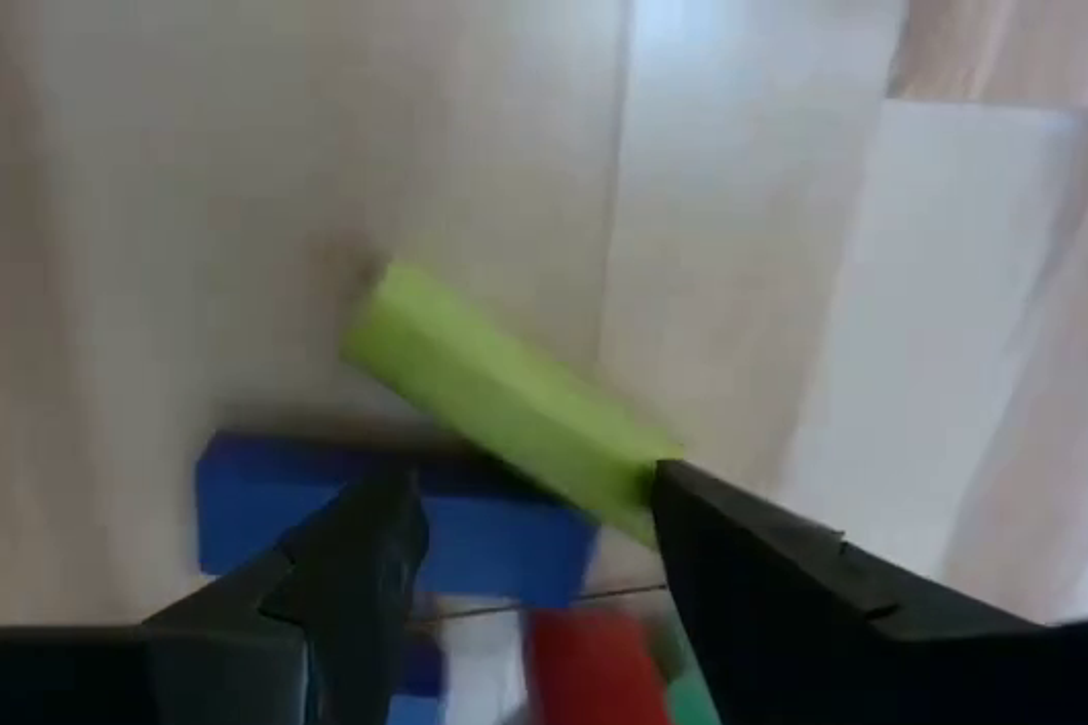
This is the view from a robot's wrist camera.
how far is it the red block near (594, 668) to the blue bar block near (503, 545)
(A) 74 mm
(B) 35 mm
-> B
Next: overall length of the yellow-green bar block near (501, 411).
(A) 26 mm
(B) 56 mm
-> B
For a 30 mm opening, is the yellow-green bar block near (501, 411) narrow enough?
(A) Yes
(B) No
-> A
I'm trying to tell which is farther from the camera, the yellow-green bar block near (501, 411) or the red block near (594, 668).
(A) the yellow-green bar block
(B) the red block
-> B
